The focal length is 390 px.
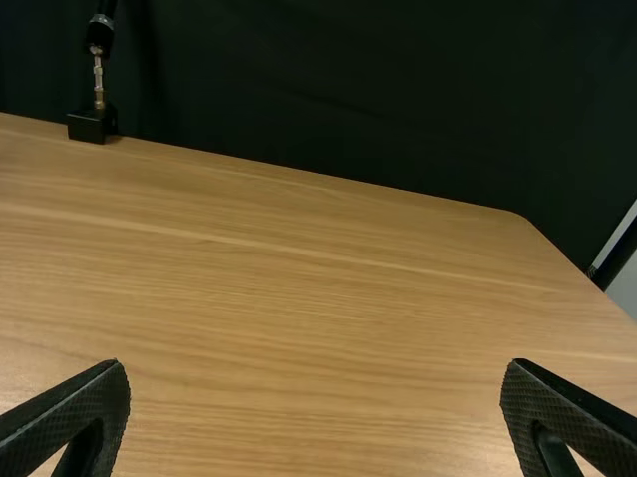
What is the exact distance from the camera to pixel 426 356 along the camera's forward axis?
1.092 feet

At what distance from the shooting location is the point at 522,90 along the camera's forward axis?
645 mm

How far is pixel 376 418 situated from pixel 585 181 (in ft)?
2.250

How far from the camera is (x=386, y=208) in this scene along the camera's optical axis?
57.1 cm

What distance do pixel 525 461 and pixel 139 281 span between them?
313 mm

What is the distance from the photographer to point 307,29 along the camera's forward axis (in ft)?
1.962

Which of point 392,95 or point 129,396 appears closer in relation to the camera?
point 129,396

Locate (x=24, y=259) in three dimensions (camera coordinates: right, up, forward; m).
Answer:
(-0.245, -0.018, 0.317)

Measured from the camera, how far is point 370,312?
0.365 metres

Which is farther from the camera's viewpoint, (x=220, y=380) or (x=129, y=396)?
(x=220, y=380)

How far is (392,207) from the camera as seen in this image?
57.9 cm

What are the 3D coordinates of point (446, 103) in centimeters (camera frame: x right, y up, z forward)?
(21.4, 22.8, 65.4)

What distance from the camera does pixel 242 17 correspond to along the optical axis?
0.589 meters

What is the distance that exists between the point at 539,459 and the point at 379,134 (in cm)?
64.4

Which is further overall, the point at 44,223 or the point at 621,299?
the point at 621,299

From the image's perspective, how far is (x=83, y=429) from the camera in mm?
78

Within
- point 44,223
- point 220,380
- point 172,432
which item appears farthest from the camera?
point 44,223

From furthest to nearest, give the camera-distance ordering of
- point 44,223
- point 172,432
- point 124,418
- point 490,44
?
point 490,44 → point 44,223 → point 172,432 → point 124,418

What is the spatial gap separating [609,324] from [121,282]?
20.49 inches

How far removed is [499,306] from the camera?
42.6cm

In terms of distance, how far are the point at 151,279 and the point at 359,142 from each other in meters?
0.462

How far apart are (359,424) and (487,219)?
46.7 cm

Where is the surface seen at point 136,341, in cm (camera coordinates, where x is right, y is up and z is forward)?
(-13.1, -7.4, 27.6)
